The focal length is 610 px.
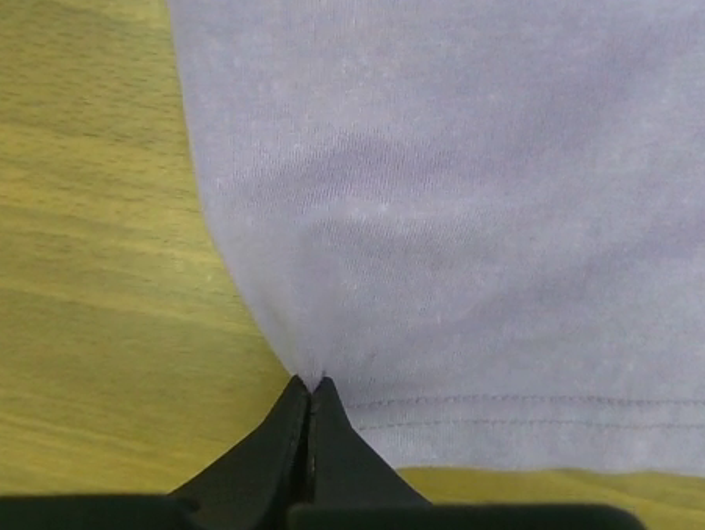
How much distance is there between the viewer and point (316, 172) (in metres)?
0.14

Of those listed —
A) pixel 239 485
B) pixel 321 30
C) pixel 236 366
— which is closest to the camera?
pixel 239 485

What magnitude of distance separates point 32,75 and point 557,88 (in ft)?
0.39

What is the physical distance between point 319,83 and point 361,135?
14 mm

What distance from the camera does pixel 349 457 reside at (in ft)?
0.30

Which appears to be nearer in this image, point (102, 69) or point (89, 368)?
point (102, 69)

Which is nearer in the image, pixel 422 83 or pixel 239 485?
pixel 239 485

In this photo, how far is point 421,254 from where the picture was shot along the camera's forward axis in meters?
0.14

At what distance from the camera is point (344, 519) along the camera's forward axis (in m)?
0.03

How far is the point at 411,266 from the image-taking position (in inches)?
5.72

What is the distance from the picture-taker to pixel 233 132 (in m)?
0.14

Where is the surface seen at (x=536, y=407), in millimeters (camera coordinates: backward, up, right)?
(-156, -37, 48)

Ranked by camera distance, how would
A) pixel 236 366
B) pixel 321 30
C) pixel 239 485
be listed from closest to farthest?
pixel 239 485, pixel 321 30, pixel 236 366

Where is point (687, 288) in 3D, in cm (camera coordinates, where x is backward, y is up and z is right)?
(-14.5, -0.6, 7.9)

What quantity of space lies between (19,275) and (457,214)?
112 millimetres

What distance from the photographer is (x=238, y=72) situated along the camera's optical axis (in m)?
0.14

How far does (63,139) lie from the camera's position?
0.14 meters

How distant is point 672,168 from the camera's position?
0.449 ft

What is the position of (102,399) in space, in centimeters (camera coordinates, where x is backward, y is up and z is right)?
(-16.5, -3.7, -6.9)

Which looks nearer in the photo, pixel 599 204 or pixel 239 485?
pixel 239 485

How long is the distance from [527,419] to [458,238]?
0.05 m
